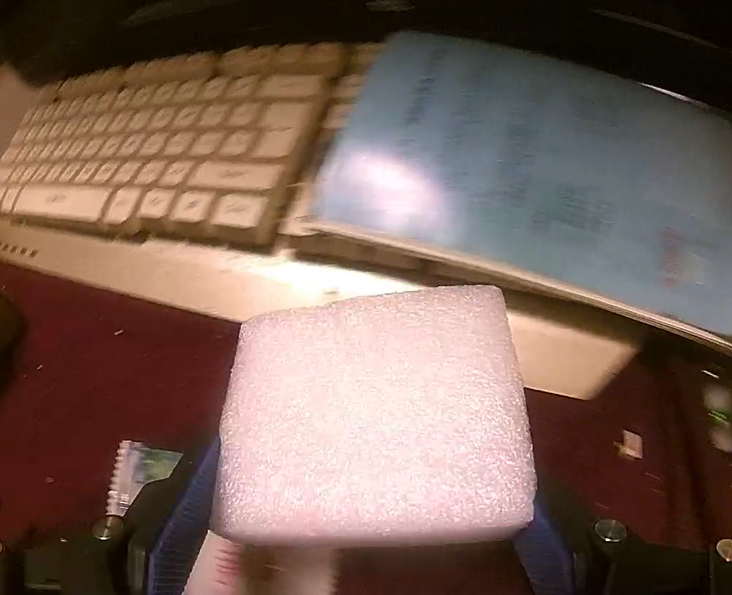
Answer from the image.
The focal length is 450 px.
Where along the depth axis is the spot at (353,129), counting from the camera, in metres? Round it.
0.18 metres
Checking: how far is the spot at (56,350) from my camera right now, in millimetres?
192 millimetres
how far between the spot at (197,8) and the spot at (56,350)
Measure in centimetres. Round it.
21 centimetres
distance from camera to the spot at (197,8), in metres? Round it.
0.21 metres
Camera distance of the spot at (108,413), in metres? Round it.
0.17 metres
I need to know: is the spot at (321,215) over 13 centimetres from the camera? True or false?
true
